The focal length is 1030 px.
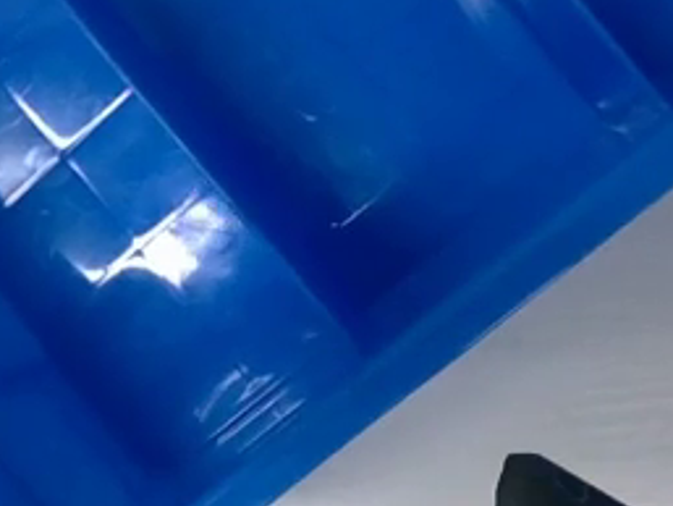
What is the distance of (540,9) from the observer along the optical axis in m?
0.28

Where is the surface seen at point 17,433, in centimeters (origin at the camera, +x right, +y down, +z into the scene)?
(-8.0, 4.5, 24.7)

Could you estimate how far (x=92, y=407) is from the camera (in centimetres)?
29.4

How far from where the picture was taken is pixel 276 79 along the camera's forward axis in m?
0.28

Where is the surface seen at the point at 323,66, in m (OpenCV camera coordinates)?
(-0.004, -0.049, 0.283)

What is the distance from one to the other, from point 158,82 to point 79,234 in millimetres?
54

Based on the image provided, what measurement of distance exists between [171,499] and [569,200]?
0.12m

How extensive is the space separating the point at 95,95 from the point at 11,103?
2.5 centimetres

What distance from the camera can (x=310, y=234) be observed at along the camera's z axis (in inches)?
11.20

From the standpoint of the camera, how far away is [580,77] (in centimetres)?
27.5

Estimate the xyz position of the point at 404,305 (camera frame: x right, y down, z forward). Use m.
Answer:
(0.015, 0.013, 0.245)

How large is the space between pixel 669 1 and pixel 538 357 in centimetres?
9.9

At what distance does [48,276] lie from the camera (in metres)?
0.29

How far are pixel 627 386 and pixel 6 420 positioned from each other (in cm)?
16.7

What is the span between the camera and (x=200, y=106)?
0.913 feet

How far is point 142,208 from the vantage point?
29.0cm

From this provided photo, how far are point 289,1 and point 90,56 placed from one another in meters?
0.06

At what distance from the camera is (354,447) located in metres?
0.29
